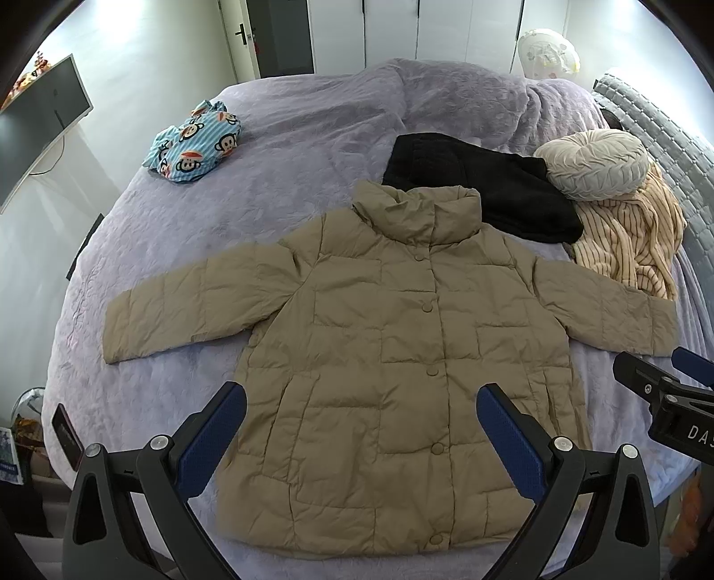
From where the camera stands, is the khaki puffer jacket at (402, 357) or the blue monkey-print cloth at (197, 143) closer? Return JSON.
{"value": "khaki puffer jacket"}
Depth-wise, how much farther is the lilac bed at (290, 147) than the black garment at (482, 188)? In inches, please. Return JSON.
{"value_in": 5.0}
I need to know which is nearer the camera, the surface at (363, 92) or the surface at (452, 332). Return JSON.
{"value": "surface at (452, 332)"}
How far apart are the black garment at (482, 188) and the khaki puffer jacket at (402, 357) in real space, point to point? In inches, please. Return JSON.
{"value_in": 16.6}
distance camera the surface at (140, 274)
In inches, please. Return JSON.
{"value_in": 18.2}
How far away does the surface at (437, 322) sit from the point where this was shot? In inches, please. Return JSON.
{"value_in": 16.2}
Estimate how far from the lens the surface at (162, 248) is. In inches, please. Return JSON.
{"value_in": 19.5}
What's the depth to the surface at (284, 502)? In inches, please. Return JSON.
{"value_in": 10.9}
